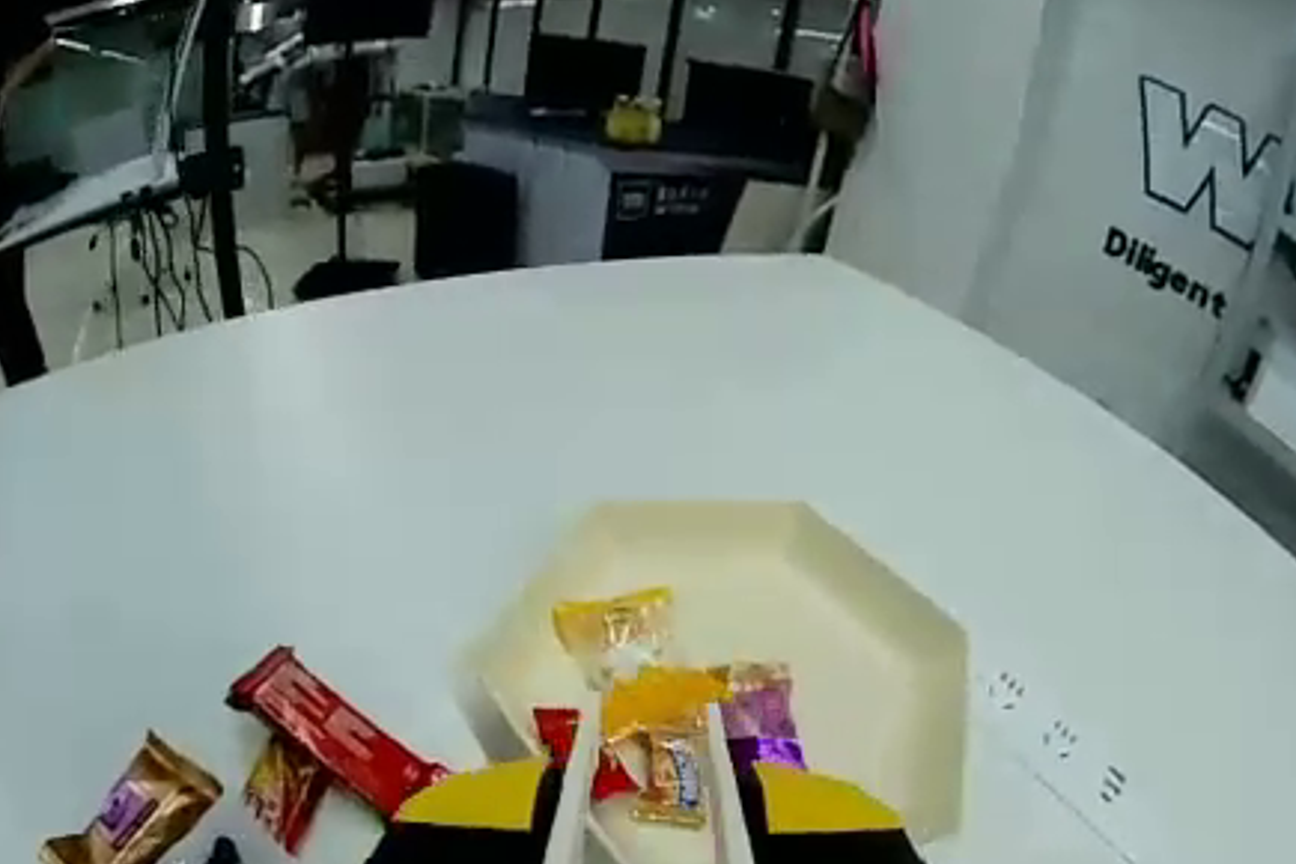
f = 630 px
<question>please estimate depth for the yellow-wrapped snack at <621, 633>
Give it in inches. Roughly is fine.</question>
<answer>10 inches</answer>
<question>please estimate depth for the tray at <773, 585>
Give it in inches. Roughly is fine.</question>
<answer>13 inches</answer>
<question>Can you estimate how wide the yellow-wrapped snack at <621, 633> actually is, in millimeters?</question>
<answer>44 millimeters</answer>
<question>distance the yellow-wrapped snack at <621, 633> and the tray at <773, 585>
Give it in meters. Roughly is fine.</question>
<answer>0.10 meters</answer>
